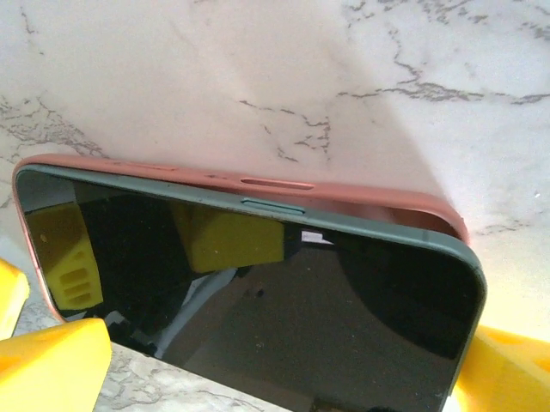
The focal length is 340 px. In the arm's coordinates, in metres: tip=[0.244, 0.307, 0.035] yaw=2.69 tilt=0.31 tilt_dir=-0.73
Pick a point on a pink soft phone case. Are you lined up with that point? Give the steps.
Pink soft phone case: pixel (369, 203)
Spot straight below the gripper: (282, 327)
Error right in the picture ≈ 0.021 m
Error up in the picture ≈ 0.036 m
Picture right, in the arm's axes = (cos(yaw), sin(yaw)) = (cos(2.69), sin(2.69)) = (-0.900, 0.436)
Picture up, in the arm's axes = (-sin(yaw), cos(yaw)) = (-0.436, -0.900)
Move = error right × picture right + error up × picture up = 0.021 × (-0.900, 0.436) + 0.036 × (-0.436, -0.900) = (-0.035, -0.023) m
New position = tip + move = (0.244, 0.307) + (-0.035, -0.023) = (0.209, 0.284) m
Distance to move = √((-0.035)² + (-0.023)²) = 0.042 m
Lined up (within 0.02 m)? 0.042 ≥ 0.02, so no
